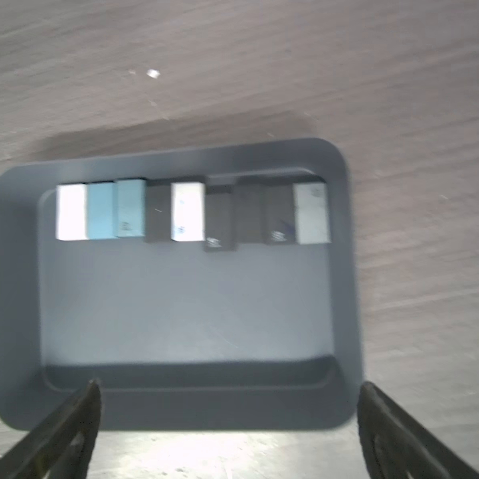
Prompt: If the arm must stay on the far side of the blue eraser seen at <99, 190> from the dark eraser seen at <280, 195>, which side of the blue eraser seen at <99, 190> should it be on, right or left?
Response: left

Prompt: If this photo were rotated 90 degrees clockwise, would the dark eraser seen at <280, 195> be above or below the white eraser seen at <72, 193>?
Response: below

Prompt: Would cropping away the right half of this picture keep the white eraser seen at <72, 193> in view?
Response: yes

